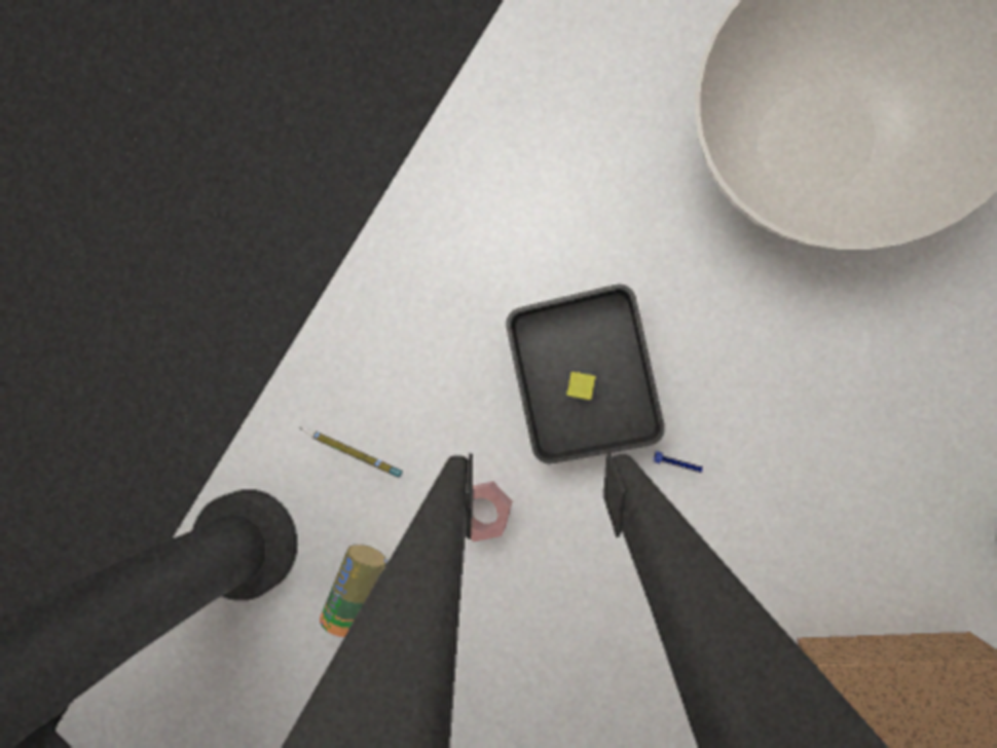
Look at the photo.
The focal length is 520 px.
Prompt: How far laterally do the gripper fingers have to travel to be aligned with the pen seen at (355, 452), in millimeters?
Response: left 127 mm

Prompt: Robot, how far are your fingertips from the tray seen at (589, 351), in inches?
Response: 9.5 in

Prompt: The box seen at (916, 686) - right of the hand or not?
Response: yes

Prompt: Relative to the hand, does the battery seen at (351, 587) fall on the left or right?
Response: left

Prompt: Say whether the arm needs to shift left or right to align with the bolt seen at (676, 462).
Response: right

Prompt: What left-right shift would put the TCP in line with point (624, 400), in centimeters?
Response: right 8.4 cm

